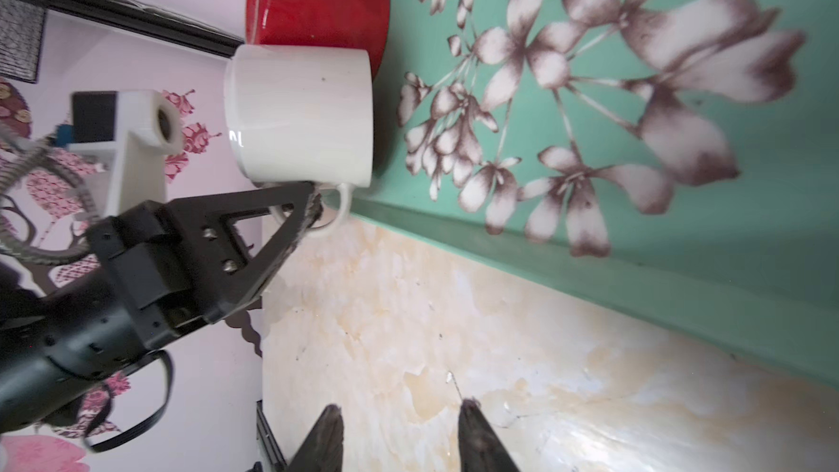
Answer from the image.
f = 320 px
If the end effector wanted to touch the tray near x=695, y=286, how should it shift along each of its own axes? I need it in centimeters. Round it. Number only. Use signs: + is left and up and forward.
-8, 4, 1
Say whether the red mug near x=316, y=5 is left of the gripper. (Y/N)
Y
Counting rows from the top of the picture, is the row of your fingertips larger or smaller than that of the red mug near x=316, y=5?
larger
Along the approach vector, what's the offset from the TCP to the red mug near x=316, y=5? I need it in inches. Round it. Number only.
7
